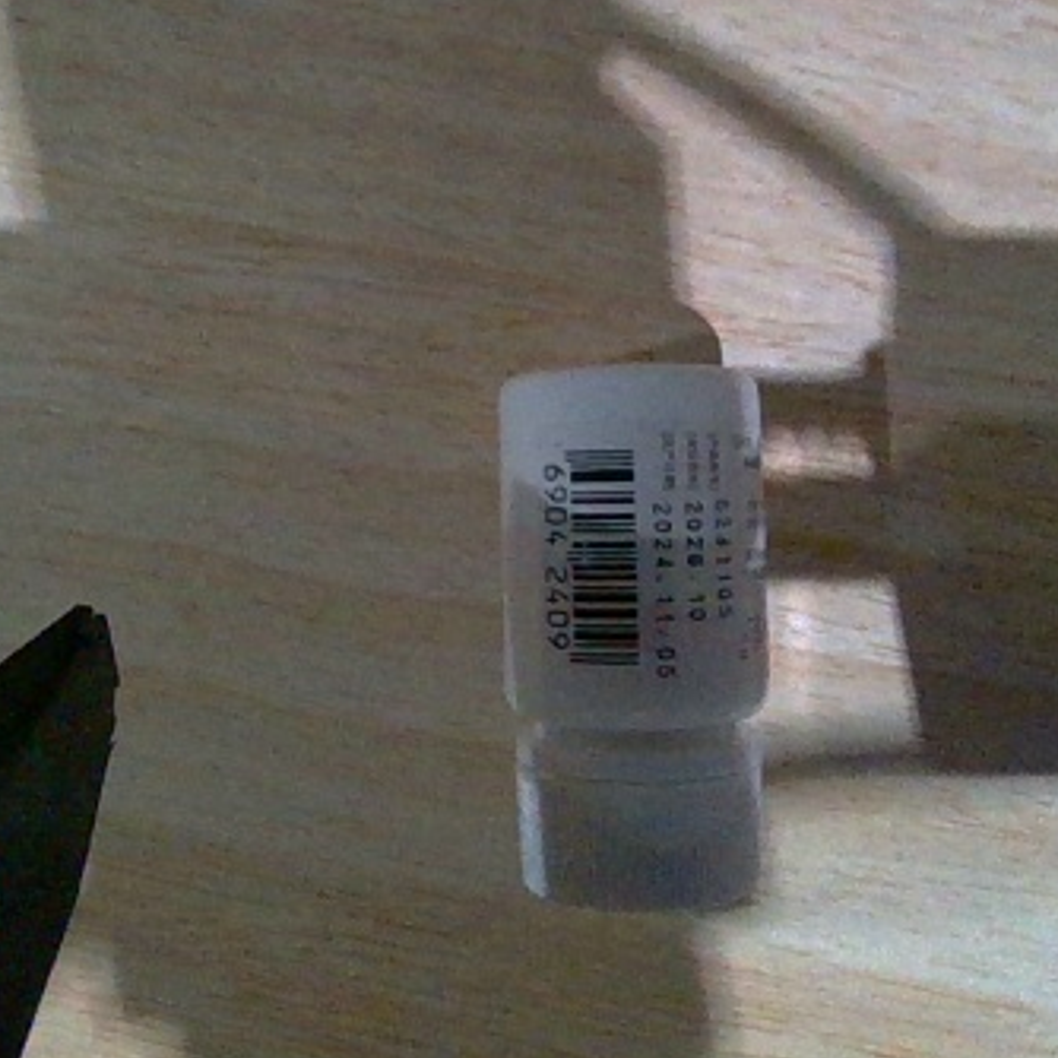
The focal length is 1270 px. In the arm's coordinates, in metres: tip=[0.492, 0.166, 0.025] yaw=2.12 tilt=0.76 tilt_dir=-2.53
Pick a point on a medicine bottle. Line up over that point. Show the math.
Medicine bottle: at (638, 635)
Spot straight below the gripper: (607, 663)
Error right in the picture ≈ 0.003 m
Error up in the picture ≈ 0.003 m
Picture right, in the arm's axes = (cos(yaw), sin(yaw)) = (cos(2.12), sin(2.12)) = (-0.522, 0.853)
Picture up, in the arm's axes = (-sin(yaw), cos(yaw)) = (-0.853, -0.522)
Move = error right × picture right + error up × picture up = 0.003 × (-0.522, 0.853) + 0.003 × (-0.853, -0.522) = (-0.004, 0.001) m
Goal = tip + move = (0.492, 0.166) + (-0.004, 0.001) = (0.488, 0.167) m
Length of the move = √((-0.004)² + 0.001²) = 0.004 m
Lined up before moving (within 0.02 m)? 0.004 < 0.02, so yes
